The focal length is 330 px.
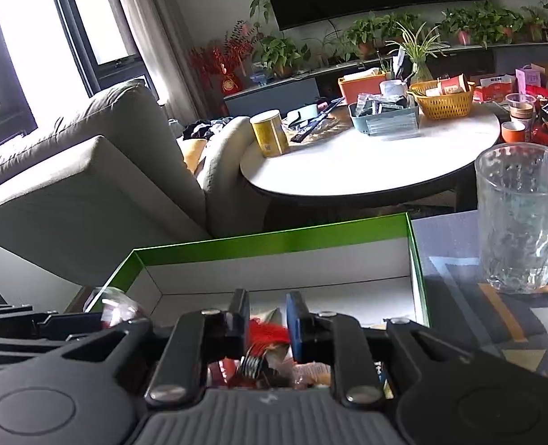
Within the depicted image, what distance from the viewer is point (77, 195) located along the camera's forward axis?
1.698 ft

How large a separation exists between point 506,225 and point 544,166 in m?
0.066

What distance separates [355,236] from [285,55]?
7.087 feet

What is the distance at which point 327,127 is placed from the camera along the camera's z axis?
0.982m

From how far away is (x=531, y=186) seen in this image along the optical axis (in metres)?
0.203

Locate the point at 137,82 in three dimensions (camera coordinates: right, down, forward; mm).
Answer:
(-263, -270, 563)

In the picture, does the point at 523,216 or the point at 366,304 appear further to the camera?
the point at 366,304

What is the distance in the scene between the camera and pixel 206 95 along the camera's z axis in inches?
94.81

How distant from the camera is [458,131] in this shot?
2.367 ft

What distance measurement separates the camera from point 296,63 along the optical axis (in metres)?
2.169

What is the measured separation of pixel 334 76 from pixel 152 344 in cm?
234.2

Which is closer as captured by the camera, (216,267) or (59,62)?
(216,267)

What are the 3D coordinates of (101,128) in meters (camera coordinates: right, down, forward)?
(-0.318, -0.173, 0.540)

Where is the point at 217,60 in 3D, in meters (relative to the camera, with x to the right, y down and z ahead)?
(-0.414, -1.188, 2.214)

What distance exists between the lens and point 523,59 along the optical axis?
5.639ft

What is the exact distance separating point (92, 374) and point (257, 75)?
2.492m

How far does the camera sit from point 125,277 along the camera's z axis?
12.54 inches

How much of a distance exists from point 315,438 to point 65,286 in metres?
1.497

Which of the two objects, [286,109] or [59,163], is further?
[286,109]

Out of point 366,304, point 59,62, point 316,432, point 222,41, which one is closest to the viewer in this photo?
point 316,432

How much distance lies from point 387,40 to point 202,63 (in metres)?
1.368

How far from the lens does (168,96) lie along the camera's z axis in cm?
213.8

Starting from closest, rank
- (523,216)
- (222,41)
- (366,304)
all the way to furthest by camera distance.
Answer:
1. (523,216)
2. (366,304)
3. (222,41)
